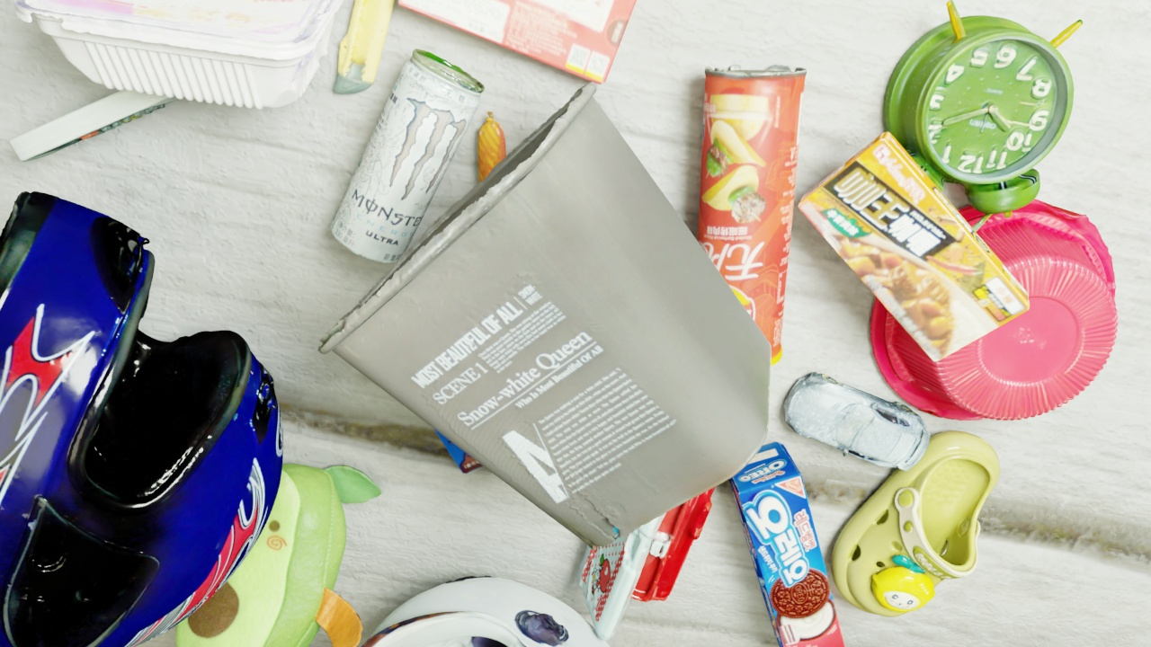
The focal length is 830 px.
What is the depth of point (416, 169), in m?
0.564
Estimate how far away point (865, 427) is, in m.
0.668
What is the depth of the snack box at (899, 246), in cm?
57.7
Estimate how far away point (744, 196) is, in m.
0.565
